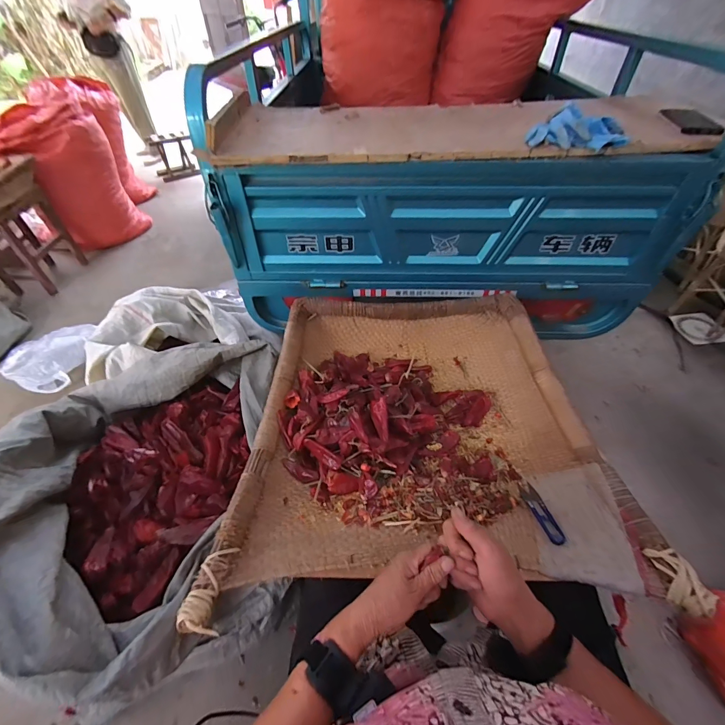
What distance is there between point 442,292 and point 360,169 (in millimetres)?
384

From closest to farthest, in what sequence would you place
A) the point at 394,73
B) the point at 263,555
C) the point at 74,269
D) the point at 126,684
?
the point at 126,684
the point at 263,555
the point at 394,73
the point at 74,269

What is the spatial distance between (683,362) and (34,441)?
7.266ft

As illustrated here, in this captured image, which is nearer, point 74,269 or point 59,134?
point 59,134

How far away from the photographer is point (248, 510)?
1.850ft

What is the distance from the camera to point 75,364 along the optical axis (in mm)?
1513

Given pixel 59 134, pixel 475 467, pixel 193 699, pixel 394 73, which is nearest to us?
pixel 475 467

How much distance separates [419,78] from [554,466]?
162.9cm

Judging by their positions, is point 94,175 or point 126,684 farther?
point 94,175

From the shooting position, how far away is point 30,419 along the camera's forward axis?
594 millimetres

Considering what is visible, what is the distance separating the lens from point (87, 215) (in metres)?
1.945

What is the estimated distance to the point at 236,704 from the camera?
2.579ft

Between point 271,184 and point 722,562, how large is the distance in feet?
5.395

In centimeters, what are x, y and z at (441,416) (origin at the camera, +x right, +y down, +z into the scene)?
(17.3, 11.9, 77.3)

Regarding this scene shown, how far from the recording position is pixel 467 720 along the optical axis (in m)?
0.265

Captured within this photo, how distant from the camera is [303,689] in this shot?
1.095ft

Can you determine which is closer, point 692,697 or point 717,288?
point 692,697

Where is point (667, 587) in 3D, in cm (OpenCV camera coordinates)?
(41.9, 31.0, 48.5)

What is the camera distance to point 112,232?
211.0 cm

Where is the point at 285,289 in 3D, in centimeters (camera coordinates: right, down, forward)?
(-22.6, -21.2, 104.3)

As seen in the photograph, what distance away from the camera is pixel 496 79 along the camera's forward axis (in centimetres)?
148.0

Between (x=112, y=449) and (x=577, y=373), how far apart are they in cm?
164.0

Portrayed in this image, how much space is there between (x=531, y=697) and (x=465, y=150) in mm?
822
